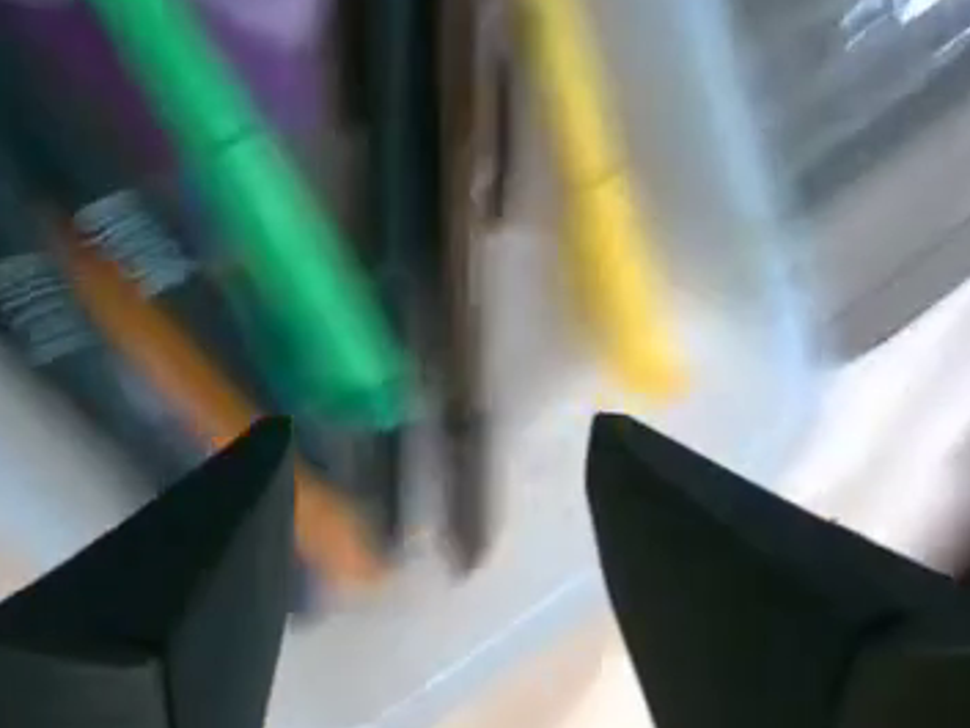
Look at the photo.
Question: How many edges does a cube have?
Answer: 12 edges

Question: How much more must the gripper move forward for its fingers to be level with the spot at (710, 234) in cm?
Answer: roughly 9.1 centimeters

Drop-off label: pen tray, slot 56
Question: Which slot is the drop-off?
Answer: Slot 56

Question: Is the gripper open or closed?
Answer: The gripper is open.

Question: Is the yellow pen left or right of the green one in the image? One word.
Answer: Right

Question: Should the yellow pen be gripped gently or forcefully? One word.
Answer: Gently

